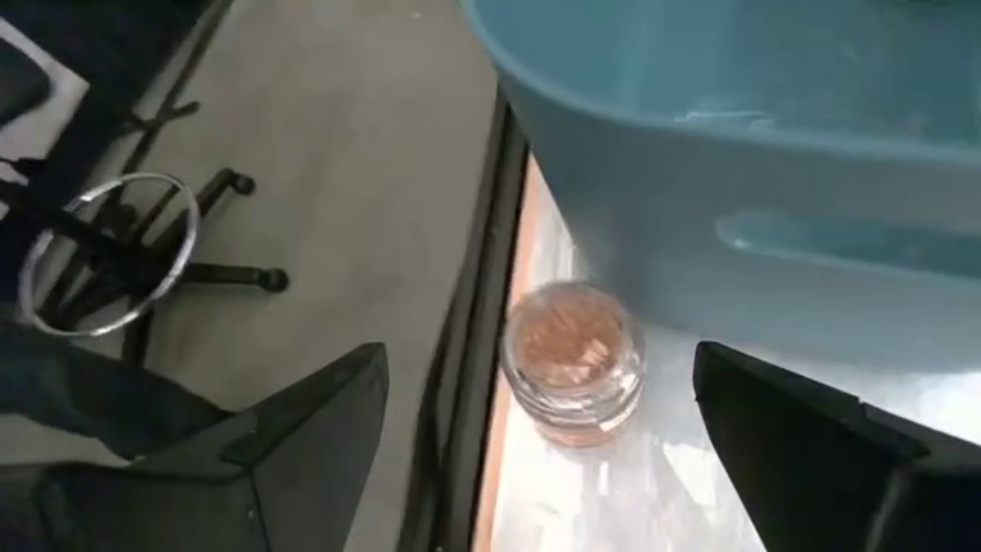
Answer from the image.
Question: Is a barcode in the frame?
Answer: no

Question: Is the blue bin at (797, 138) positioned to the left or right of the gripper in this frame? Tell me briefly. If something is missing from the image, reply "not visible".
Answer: Right, I think.

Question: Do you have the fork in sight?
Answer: no

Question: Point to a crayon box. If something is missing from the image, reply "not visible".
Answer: not visible

